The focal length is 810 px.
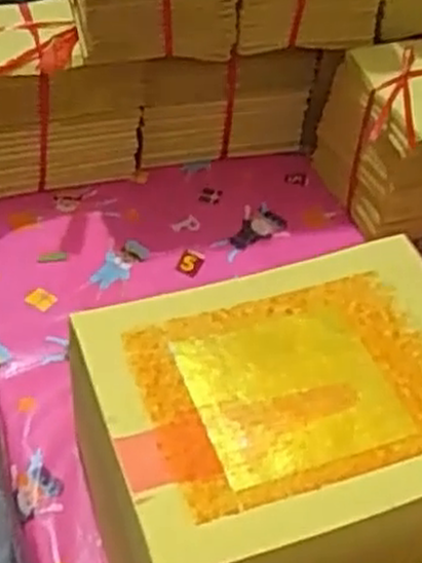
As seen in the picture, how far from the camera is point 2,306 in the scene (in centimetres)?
63.5

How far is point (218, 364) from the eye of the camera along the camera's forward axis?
0.462 meters

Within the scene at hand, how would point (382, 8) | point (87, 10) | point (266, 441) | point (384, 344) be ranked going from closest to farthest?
point (266, 441), point (384, 344), point (87, 10), point (382, 8)

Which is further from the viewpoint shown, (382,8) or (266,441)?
(382,8)

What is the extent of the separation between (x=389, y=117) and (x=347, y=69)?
0.068 meters

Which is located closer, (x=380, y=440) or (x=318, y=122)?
(x=380, y=440)

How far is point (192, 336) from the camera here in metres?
0.473

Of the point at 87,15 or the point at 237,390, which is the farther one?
the point at 87,15

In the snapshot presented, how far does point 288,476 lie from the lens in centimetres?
42.1

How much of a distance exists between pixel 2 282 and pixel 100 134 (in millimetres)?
152

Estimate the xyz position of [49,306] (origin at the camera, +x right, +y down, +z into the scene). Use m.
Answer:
(-0.126, 0.019, 0.632)

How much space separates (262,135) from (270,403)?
0.366m

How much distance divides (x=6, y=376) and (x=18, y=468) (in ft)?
0.243

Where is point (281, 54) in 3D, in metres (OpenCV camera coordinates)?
(0.061, -0.195, 0.687)

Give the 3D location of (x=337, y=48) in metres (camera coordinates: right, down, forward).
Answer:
(0.108, -0.200, 0.687)

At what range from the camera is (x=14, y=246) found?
66.2cm

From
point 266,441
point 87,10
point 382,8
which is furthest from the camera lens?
point 382,8

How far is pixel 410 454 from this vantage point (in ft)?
1.440

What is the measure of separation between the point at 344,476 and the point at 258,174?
392mm

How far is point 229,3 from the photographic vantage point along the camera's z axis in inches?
24.26

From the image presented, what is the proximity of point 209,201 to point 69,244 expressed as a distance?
13.4 cm

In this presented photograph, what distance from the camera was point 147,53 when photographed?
632 millimetres

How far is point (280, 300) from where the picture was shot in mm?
499
